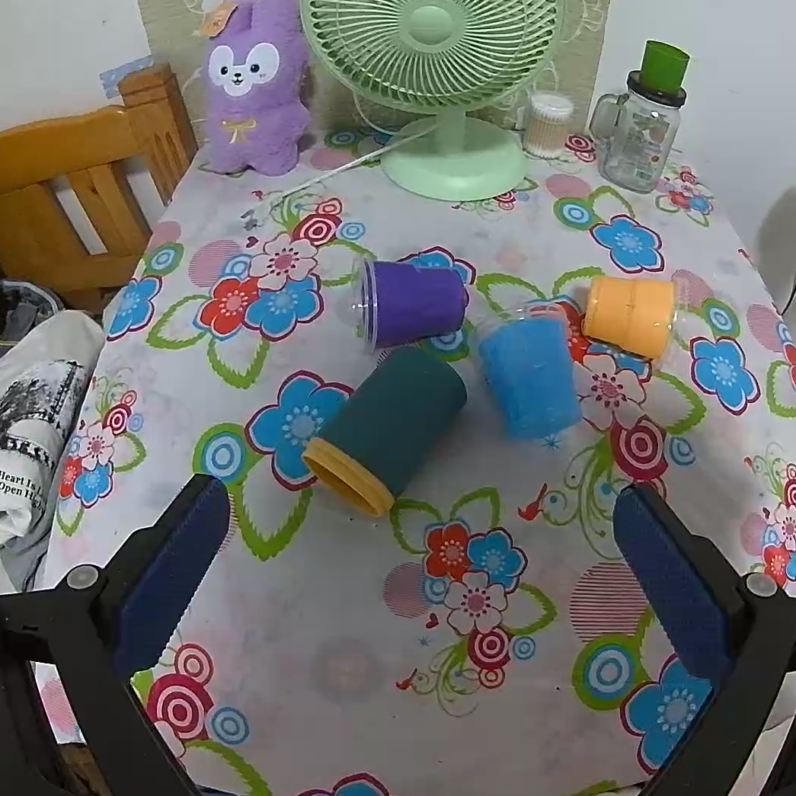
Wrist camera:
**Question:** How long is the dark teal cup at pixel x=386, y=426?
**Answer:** 11.5 cm

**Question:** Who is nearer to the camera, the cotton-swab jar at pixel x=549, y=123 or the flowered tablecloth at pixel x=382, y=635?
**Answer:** the flowered tablecloth

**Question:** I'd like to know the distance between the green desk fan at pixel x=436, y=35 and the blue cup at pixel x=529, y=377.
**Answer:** 26.8 cm

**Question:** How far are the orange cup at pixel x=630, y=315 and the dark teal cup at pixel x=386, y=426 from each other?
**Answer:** 20.7 cm

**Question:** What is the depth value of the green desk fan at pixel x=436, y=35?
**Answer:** 30.7 cm

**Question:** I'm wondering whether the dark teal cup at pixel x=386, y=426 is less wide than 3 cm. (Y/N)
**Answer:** N

